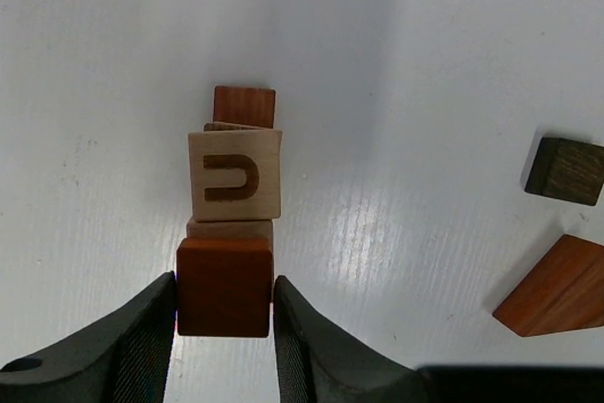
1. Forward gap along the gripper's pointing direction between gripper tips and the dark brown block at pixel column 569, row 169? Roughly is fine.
Approximately 8 centimetres.
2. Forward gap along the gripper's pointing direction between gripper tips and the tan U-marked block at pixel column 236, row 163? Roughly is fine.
Approximately 3 centimetres.
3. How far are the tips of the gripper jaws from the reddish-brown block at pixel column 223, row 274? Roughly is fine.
1 centimetre.
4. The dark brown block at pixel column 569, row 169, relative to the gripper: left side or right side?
Confirmed: right.
